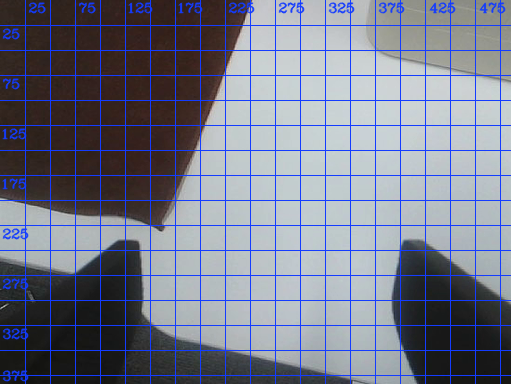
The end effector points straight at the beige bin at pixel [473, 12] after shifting 0.155 m right and 0.046 m up.
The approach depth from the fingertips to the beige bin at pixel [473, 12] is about 0.252 m.
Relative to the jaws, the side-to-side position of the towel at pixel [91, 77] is 0.148 m left.
